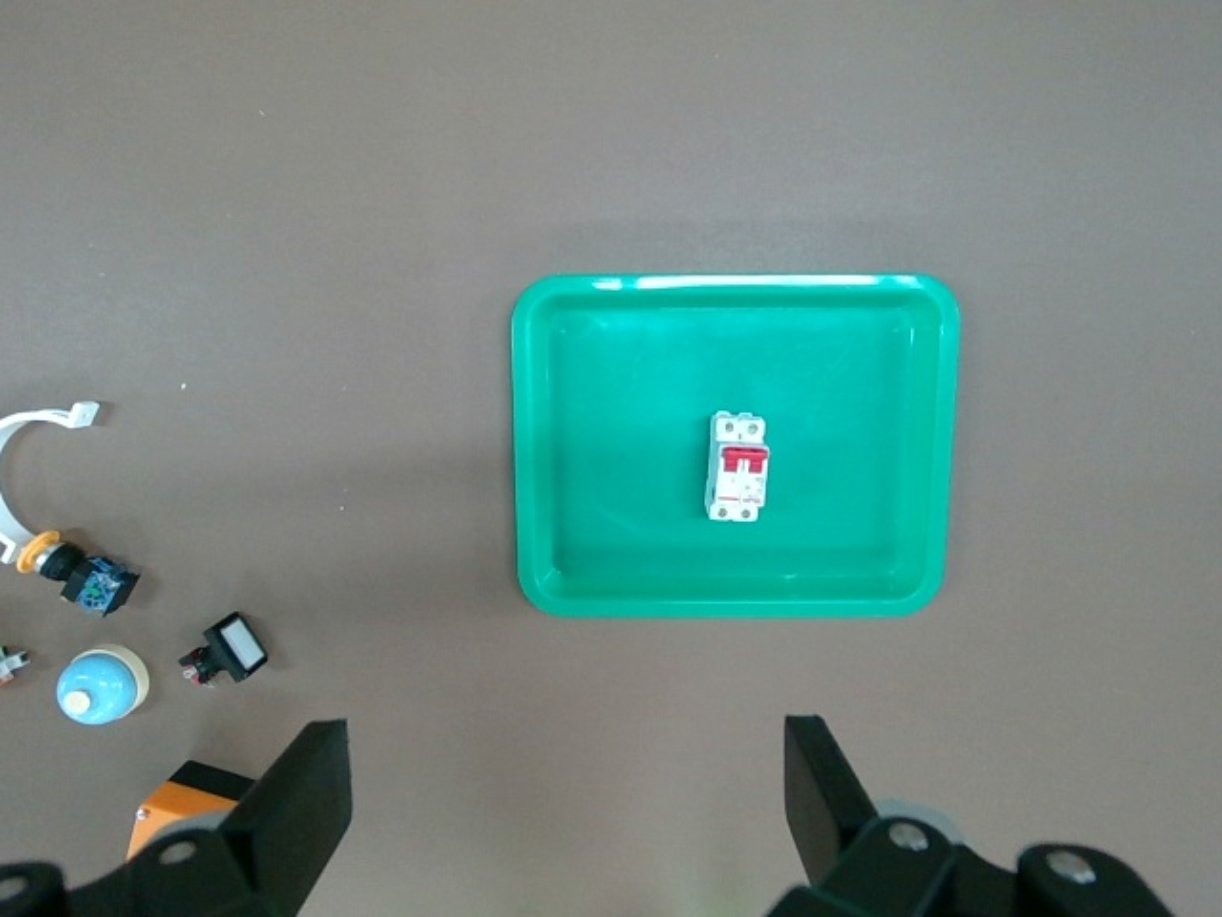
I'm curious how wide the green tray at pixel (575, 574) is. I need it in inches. 13.2 inches
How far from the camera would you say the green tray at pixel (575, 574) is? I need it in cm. 60.5 centimetres
